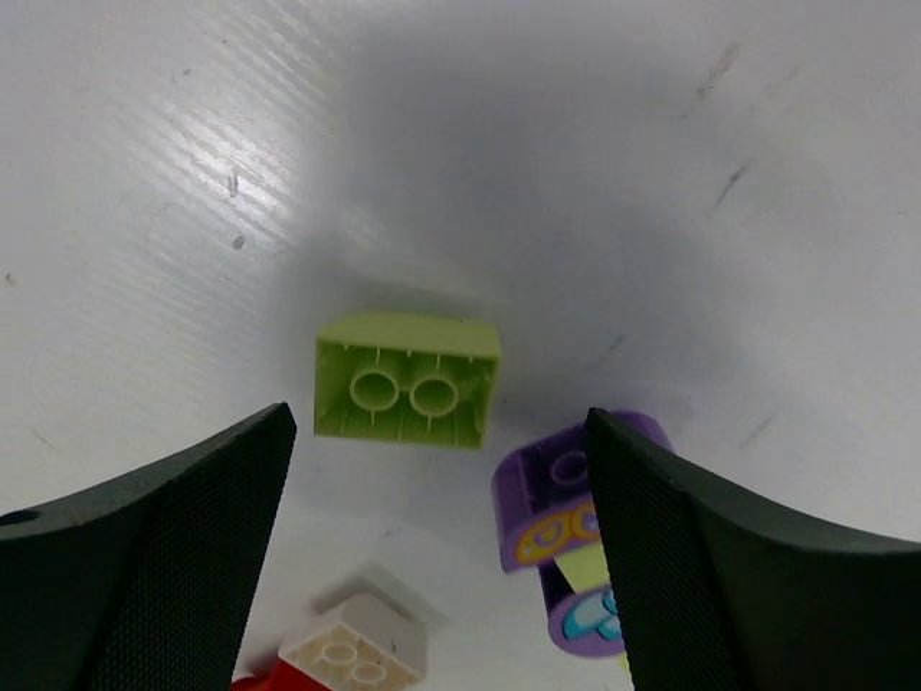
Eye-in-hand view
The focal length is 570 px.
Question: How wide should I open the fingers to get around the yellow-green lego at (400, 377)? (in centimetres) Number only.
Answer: 4.6

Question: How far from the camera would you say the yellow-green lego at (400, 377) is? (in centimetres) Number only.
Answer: 14.9

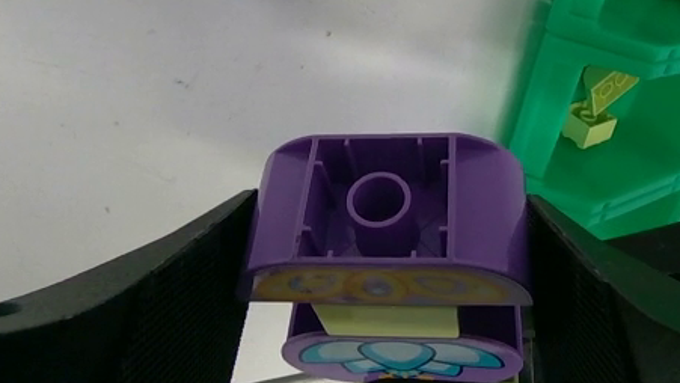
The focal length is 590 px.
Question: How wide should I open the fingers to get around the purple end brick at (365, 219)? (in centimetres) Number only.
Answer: 3.6

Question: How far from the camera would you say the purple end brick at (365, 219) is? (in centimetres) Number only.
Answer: 13.1

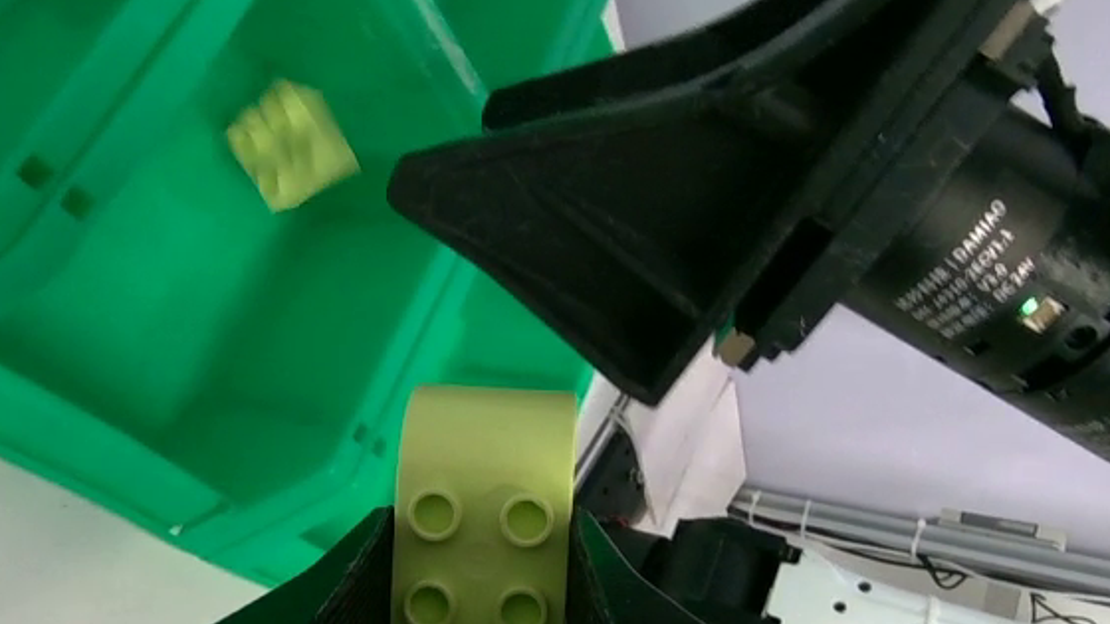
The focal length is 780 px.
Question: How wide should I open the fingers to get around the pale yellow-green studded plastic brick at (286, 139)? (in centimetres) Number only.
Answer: 3.6

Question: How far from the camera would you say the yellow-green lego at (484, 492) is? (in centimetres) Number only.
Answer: 13.5

